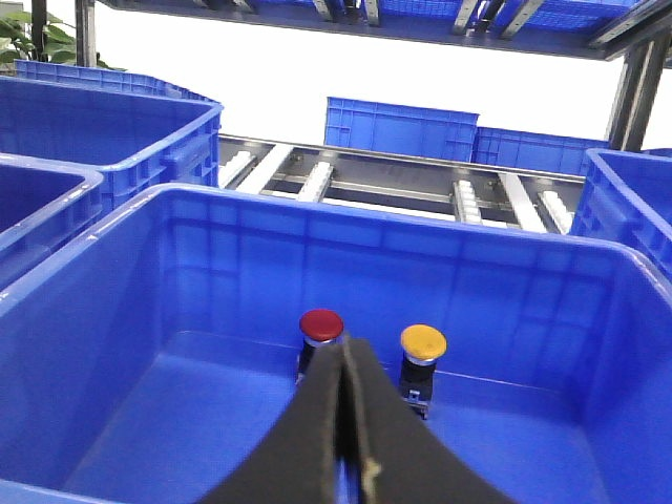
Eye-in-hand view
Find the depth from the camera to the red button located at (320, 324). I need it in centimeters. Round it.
43 cm

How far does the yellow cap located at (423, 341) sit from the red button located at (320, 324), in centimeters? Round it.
9 cm

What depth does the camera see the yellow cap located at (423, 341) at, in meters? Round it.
0.42 m

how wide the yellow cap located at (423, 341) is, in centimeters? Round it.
4 cm

